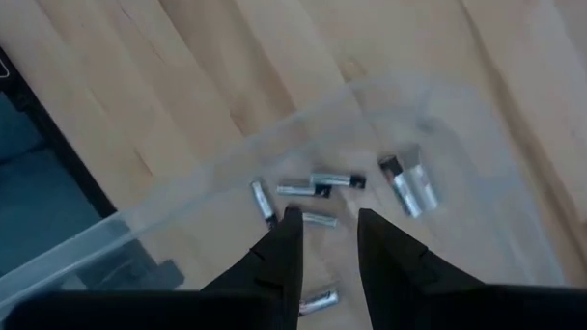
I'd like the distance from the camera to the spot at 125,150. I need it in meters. Roughly 0.278 meters.
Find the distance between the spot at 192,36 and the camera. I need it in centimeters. I'd estimate 24.4 centimeters.
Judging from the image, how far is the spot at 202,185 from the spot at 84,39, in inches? That's roughly 6.1 inches.
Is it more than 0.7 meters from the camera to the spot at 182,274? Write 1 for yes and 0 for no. 0
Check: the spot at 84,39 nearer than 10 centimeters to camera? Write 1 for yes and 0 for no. 0
